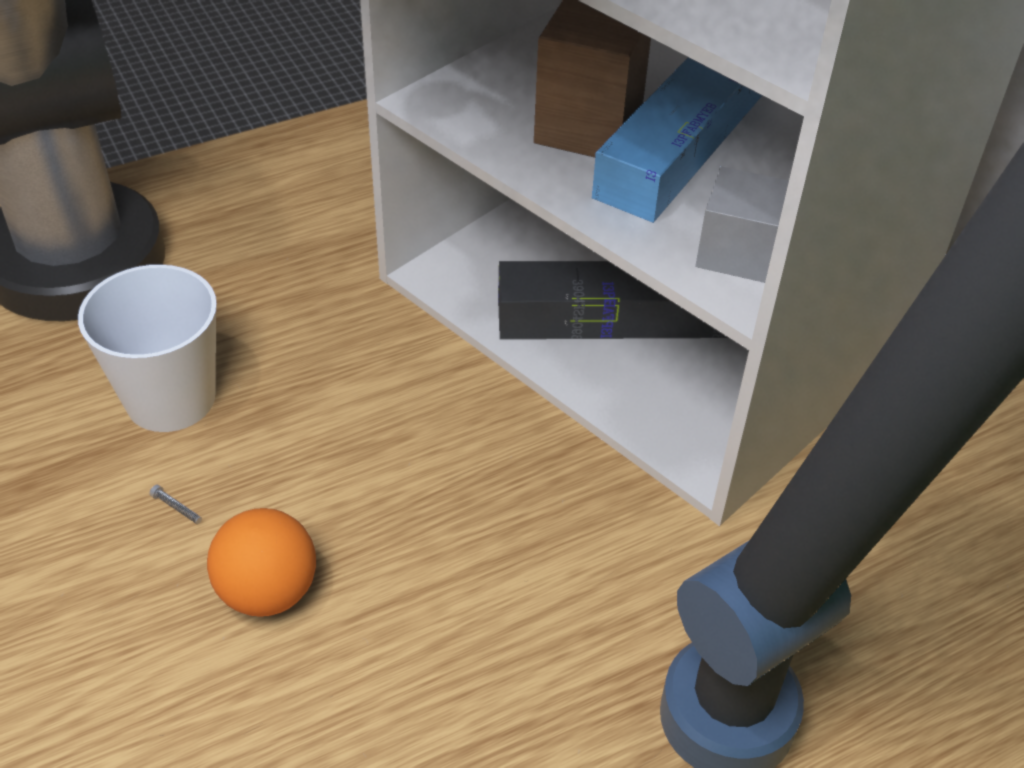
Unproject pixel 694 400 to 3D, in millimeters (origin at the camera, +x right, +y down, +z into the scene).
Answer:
(134, 12, 912)

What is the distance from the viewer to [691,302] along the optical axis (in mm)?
745

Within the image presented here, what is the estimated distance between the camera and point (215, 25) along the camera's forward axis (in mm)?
2847

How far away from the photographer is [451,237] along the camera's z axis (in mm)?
1030

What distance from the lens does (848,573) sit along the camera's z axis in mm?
580

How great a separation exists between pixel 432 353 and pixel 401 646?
0.256 meters

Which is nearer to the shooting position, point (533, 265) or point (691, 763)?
point (691, 763)

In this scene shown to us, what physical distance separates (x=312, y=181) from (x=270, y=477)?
33.1 cm

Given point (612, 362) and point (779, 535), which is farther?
point (612, 362)

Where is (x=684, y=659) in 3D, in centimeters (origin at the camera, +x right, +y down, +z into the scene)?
(10.2, 16.2, 73.5)

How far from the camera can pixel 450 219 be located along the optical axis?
3.342 ft

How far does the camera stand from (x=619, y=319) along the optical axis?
3.077 ft

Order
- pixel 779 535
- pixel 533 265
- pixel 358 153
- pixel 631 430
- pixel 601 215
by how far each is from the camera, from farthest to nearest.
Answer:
pixel 358 153 > pixel 533 265 > pixel 631 430 > pixel 601 215 > pixel 779 535

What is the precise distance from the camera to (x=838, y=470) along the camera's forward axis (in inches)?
20.24

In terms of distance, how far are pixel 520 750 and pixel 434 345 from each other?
0.339m

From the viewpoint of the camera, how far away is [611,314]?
93.4 cm

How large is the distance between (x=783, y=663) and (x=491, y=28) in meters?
0.515

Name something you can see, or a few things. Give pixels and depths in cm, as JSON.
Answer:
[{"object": "block", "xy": [587, 78], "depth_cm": 79.7}, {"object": "box", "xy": [587, 304], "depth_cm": 92.5}]
